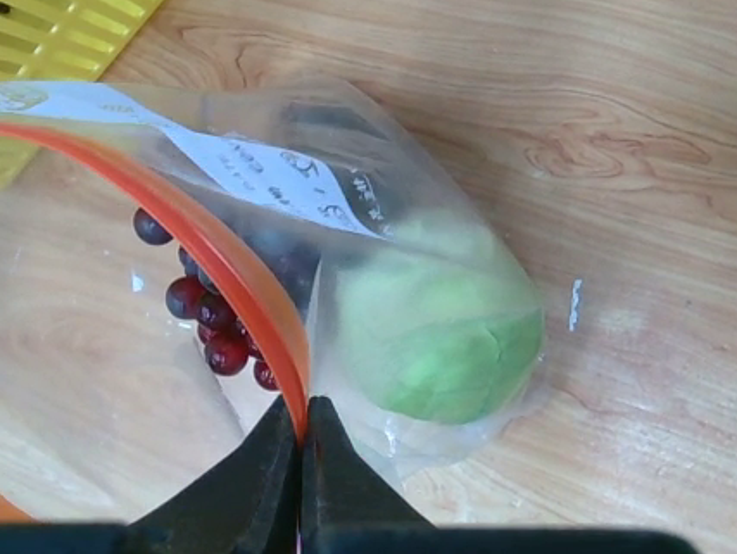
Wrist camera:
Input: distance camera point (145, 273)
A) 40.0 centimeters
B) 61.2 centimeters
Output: A
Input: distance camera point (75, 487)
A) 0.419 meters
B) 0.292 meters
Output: A
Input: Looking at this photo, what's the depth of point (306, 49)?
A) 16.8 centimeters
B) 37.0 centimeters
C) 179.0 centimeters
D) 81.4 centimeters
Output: B
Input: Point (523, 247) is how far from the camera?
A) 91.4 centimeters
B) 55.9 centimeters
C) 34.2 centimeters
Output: C
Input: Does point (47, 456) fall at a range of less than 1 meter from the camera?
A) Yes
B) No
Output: A
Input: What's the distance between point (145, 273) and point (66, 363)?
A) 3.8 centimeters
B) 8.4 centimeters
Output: B
